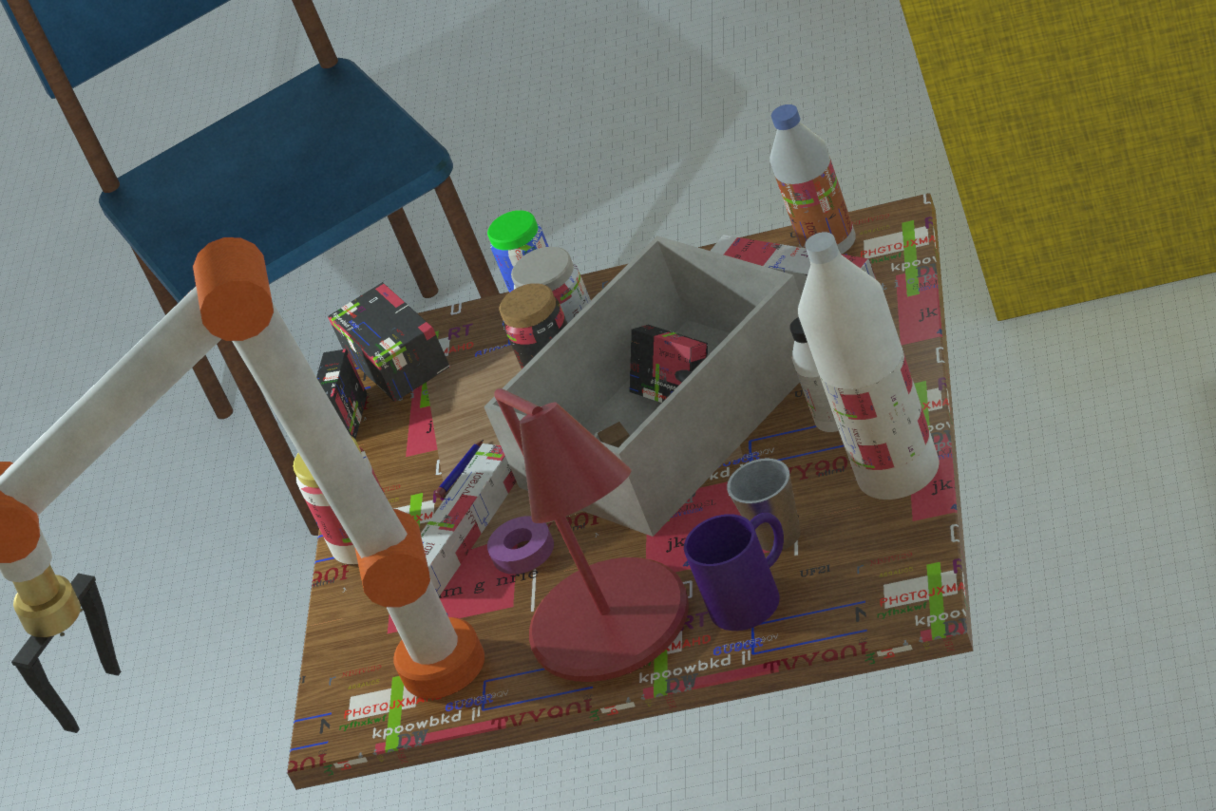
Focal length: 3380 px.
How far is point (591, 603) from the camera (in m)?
3.482
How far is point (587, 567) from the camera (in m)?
3.438
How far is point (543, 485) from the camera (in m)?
3.172
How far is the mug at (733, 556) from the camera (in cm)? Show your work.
Real size ≈ 11.6 cm
Endpoints: (733, 515), (733, 630)
Apparent size = 630 - 515 = 115 px
Distance = focal length · real size / apparent size = 3380 · 11.6 / 115 = 340.9 cm
